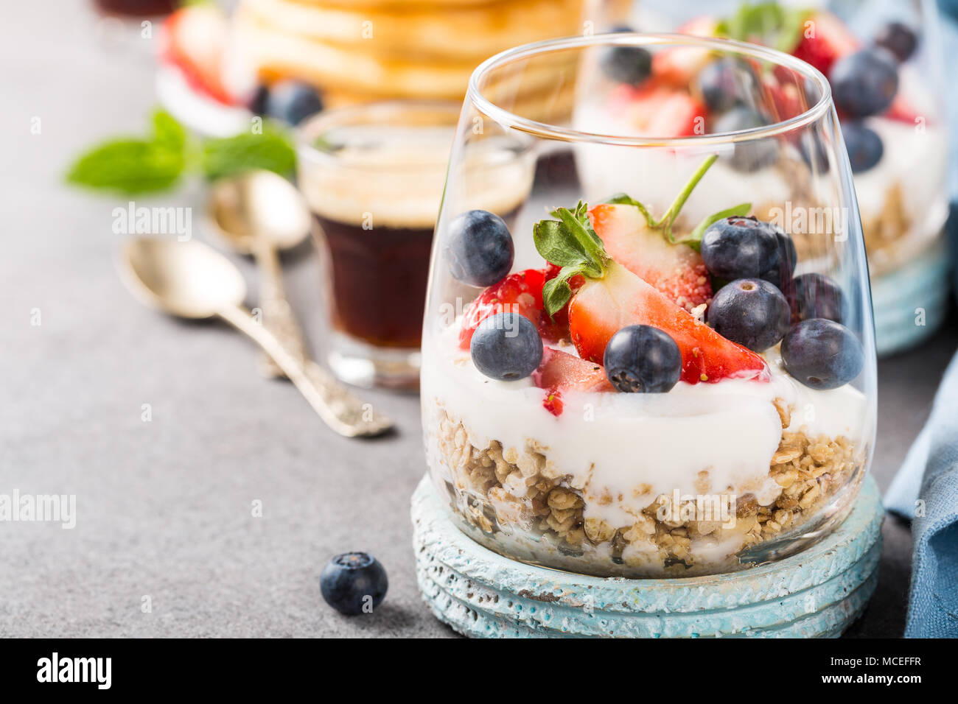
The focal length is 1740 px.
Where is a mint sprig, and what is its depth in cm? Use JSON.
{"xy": [177, 158], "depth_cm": 51.3}
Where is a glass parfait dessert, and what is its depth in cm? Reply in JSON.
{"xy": [651, 321], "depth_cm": 30.3}
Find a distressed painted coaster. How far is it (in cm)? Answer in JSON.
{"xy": [645, 604], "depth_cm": 31.1}
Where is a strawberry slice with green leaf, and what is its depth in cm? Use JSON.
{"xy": [632, 295], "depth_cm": 30.4}
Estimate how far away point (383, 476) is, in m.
0.39
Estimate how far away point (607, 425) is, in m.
0.30
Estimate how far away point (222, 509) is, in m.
0.37
